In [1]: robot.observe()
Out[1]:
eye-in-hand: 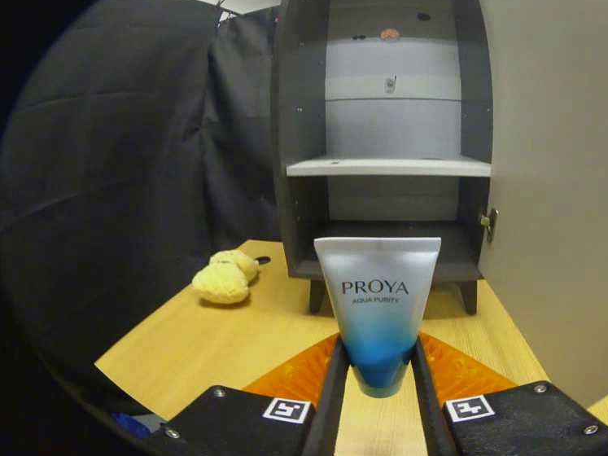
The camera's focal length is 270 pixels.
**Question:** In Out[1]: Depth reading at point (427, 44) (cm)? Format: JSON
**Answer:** {"value_cm": 46.2}

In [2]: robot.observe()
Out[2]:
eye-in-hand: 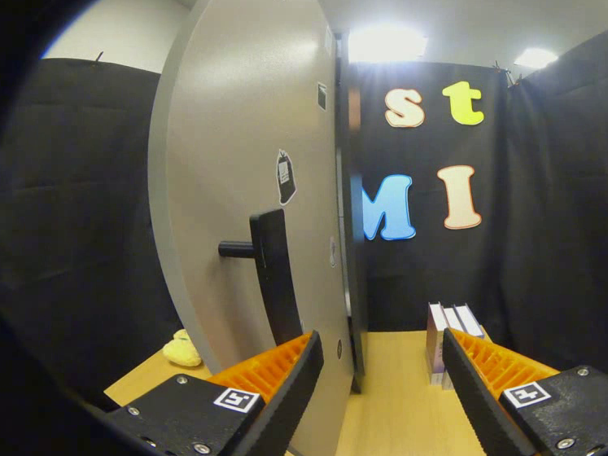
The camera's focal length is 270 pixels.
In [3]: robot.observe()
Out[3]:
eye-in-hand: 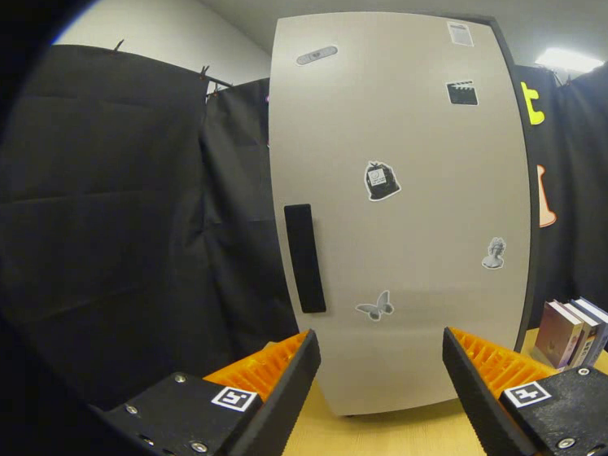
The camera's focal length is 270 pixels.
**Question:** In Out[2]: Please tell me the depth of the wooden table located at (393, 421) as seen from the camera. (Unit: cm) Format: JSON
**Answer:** {"value_cm": 42.6}

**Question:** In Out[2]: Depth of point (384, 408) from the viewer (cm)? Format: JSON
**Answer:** {"value_cm": 47.9}

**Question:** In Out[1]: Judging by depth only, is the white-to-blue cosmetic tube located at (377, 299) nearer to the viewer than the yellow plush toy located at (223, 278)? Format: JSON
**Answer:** {"value": true}

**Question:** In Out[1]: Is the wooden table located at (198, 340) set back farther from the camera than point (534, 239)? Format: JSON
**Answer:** {"value": true}

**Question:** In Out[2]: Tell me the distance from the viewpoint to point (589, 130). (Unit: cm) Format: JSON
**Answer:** {"value_cm": 40.7}

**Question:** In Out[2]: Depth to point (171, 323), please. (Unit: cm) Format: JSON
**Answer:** {"value_cm": 111.6}

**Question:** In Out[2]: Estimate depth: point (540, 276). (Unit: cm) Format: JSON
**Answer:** {"value_cm": 67.7}

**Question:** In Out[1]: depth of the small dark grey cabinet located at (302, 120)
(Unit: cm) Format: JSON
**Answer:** {"value_cm": 46.2}

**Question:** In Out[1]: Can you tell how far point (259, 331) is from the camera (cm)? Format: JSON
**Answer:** {"value_cm": 47.0}

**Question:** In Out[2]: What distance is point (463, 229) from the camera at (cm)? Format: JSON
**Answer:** {"value_cm": 92.3}

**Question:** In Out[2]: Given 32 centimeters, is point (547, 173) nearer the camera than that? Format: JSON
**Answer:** {"value": false}

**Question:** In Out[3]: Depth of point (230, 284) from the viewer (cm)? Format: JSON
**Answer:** {"value_cm": 99.8}

